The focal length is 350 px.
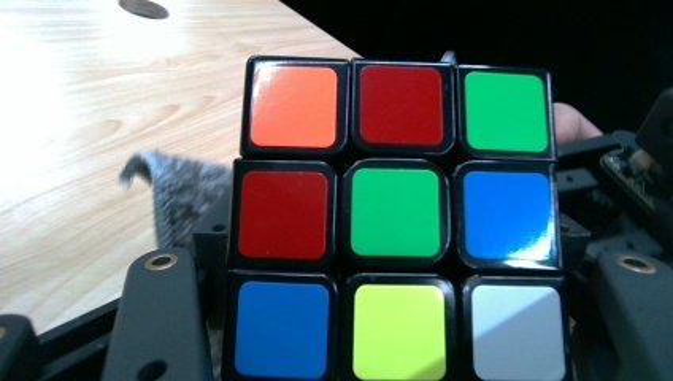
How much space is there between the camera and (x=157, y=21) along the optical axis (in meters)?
0.370

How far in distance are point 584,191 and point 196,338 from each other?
166mm

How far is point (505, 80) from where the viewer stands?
0.072 meters

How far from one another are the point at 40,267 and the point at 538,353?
0.677 feet

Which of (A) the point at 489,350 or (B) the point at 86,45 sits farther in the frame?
(B) the point at 86,45

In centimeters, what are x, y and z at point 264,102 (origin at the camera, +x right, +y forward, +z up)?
(-1.5, 7.1, 1.8)

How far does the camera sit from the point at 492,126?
0.233 ft

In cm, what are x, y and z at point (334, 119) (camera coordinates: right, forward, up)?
(0.0, 7.1, 1.5)

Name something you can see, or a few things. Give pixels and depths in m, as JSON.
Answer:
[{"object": "cube", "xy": [397, 215], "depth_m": 0.068}]

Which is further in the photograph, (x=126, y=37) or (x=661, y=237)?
(x=126, y=37)

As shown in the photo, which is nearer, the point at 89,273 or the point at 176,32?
the point at 89,273

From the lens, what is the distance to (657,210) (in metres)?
0.129

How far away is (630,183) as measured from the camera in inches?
5.42

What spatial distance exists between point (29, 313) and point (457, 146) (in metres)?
0.190

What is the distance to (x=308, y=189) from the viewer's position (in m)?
0.068

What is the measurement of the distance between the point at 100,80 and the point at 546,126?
0.315 meters

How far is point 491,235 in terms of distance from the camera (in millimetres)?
67

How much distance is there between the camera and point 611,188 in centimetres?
14.4
